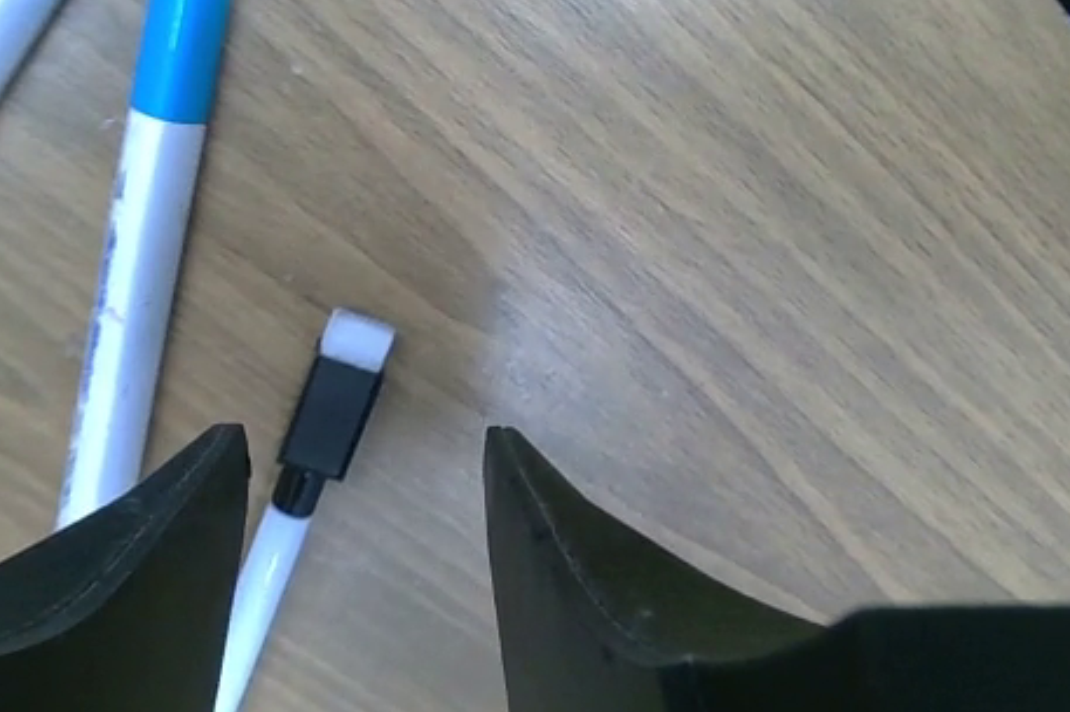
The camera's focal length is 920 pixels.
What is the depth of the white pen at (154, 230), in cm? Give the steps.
True size: about 1.2 cm
Endpoints: (109, 222), (183, 236)
Size in pixels = sqrt((183 - 109)^2 + (236 - 222)^2) = 75 px
Distance from the camera = focal length * true size / size in pixels = 920 * 1.2 / 75 = 14.7 cm
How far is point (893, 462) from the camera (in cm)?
19.2
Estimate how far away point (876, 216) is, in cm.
17.5
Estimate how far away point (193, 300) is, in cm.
17.0
